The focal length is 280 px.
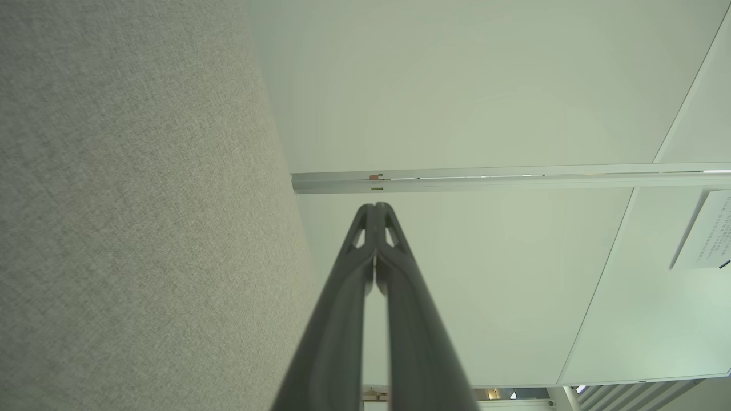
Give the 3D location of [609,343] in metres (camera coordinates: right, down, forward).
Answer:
(0.882, 0.536, 0.963)

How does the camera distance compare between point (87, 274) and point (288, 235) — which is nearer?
point (87, 274)

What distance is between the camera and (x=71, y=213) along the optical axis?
12.6cm

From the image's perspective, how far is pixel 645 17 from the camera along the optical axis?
501 millimetres

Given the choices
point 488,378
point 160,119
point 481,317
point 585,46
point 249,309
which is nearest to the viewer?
point 160,119

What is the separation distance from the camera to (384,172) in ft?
2.41

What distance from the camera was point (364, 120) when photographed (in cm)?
67.6

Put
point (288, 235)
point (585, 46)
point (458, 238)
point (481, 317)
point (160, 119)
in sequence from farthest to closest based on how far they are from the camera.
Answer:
point (481, 317) → point (458, 238) → point (585, 46) → point (288, 235) → point (160, 119)

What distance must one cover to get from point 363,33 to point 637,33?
0.55 meters

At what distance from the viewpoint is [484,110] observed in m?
0.63

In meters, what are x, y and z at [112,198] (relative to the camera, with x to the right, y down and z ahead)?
(-0.137, 0.002, 0.146)

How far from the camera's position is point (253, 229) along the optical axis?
299mm

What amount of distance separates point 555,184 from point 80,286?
2.743 ft

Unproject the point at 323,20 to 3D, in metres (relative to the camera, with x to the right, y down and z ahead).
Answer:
(-0.087, -0.369, 0.580)

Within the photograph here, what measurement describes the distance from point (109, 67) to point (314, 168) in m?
0.61

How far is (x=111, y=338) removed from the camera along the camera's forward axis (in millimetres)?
143

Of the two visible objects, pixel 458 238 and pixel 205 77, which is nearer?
pixel 205 77

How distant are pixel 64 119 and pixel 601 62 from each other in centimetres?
79.4

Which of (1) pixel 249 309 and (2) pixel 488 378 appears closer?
(1) pixel 249 309

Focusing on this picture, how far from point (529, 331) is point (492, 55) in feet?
3.04

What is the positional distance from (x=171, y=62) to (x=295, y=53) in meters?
0.49

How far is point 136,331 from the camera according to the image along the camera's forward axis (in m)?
0.16

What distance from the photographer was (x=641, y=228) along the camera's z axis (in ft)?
2.39
